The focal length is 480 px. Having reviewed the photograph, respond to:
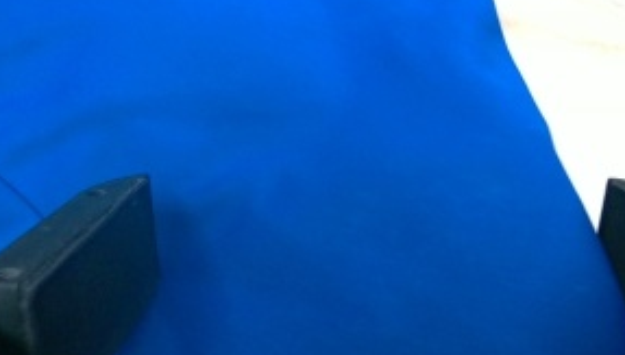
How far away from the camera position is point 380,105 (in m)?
0.109

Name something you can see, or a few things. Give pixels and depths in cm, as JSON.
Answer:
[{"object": "blue fabric", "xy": [251, 138], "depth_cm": 10.3}]

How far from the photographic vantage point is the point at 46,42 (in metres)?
0.118

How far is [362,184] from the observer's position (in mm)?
99

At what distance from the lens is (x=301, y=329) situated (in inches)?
3.49

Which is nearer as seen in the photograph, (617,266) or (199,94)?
(617,266)

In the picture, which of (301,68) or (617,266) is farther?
(301,68)

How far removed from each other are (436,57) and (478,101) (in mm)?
17

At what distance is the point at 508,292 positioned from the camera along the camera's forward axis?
3.54 inches

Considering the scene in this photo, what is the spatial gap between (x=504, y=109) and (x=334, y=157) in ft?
0.166

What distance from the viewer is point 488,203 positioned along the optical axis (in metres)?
0.096

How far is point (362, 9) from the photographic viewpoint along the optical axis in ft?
0.419

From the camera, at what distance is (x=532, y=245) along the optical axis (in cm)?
9.2

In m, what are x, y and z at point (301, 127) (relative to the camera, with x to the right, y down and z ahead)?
(-0.002, -0.011, 0.104)

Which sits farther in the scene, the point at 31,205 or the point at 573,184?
the point at 573,184

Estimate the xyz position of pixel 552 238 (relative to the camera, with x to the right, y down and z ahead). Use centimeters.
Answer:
(4.7, 1.2, 9.2)

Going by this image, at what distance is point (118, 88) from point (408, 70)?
6.9cm

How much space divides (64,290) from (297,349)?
4.2cm
